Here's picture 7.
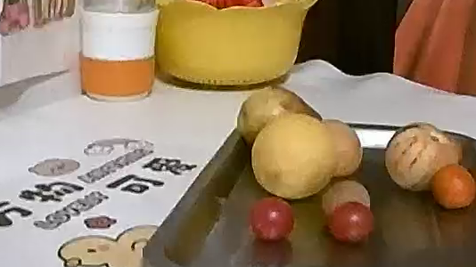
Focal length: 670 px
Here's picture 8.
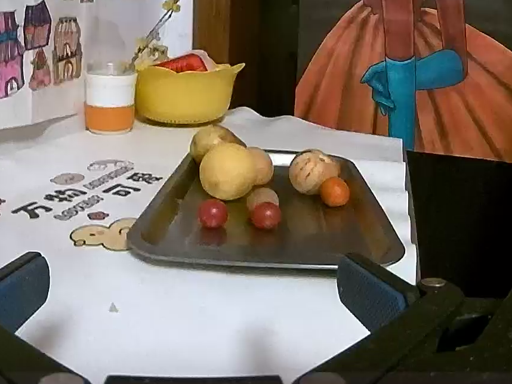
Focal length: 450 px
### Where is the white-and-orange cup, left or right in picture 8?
left

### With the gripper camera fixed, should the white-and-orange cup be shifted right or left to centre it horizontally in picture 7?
right

